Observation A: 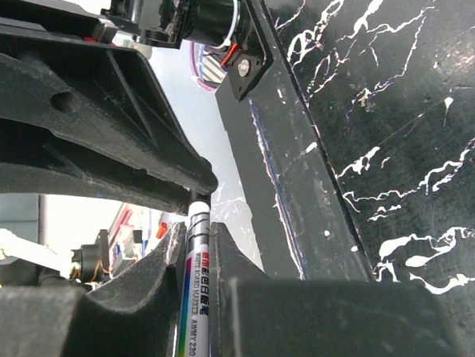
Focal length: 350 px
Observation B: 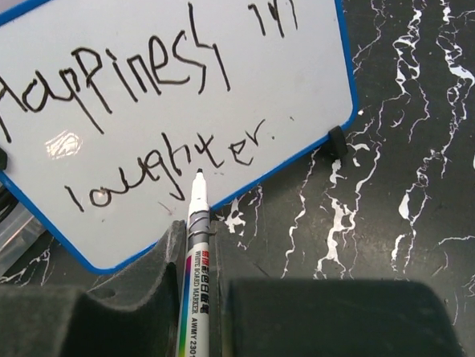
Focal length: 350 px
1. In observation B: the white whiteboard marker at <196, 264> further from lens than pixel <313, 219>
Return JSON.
{"answer": false}
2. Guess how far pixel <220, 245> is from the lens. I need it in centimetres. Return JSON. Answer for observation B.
{"answer_cm": 10.9}
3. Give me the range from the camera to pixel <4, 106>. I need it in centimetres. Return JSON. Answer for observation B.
{"answer_cm": 21.7}
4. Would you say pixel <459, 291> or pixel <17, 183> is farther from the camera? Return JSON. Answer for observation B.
{"answer": "pixel <459, 291>"}
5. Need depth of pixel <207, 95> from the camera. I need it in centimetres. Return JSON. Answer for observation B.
{"answer_cm": 27.8}
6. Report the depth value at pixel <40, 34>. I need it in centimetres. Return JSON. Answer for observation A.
{"answer_cm": 12.4}
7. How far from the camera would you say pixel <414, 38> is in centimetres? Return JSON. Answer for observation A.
{"answer_cm": 23.6}
